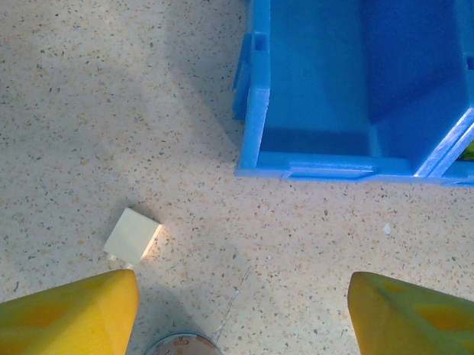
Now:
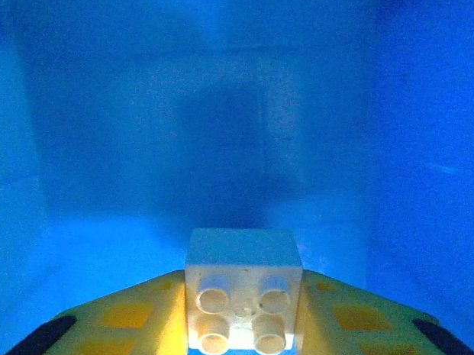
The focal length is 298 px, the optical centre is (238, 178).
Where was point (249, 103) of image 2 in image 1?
[324, 27]
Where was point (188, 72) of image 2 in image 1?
[305, 15]
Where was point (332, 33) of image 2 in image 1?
[350, 11]
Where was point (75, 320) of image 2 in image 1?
on the gripper
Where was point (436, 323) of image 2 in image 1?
on the gripper
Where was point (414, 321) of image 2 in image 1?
on the gripper
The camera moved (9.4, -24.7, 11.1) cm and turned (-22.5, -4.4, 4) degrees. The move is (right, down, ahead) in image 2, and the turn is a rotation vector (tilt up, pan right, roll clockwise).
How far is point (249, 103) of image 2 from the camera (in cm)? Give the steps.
In image 1: (324, 27)
Lens distortion: small
Without the rotation = (324, 27) rotated by (22.5, 4.4, -4) degrees = (368, -189)
Shift in y = -189 - 103 = -292 px
Pixels from centre = -189 - 178 = -367 px
Depth = (focal length * move down - pixels from centre * move ahead) / shift = (298 * (-24.7) - (-367) * 11.1) / (-292) = (-7360.6 - (-4073.7)) / (-292) = -3286.9 / (-292) = 11.3 cm
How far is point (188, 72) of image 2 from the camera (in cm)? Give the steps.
In image 1: (305, 15)
Lens distortion: small
Without the rotation = (305, 15) rotated by (22.5, 4.4, -4) degrees = (341, -209)
Shift in y = -209 - 72 = -281 px
Pixels from centre = -209 - 178 = -387 px
Depth = (focal length * move down - pixels from centre * move ahead) / shift = (298 * (-24.7) - (-387) * 11.1) / (-281) = (-7360.6 - (-4295.7)) / (-281) = -3064.9 / (-281) = 10.9 cm
